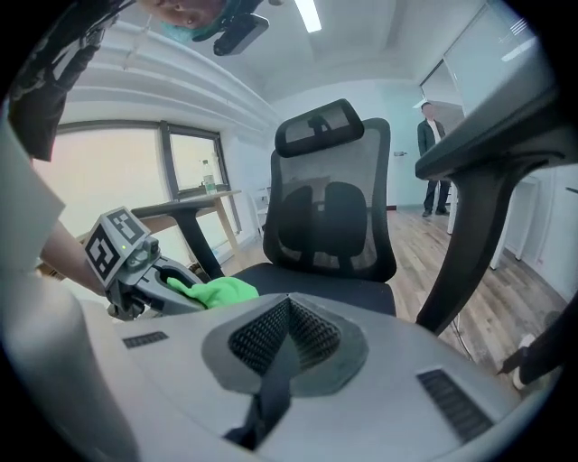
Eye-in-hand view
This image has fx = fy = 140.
The real-world distance between the spot at (318, 256) and the cloth located at (215, 291) is approximately 385 mm.
The real-world distance between the spot at (392, 125) and the spot at (284, 333) is approximately 3179 mm.
The real-world distance between the spot at (246, 259) and the spot at (386, 237) is approximately 1588 mm.
The real-world distance between the spot at (402, 154) and the spot at (245, 220) is approximately 3108 mm.
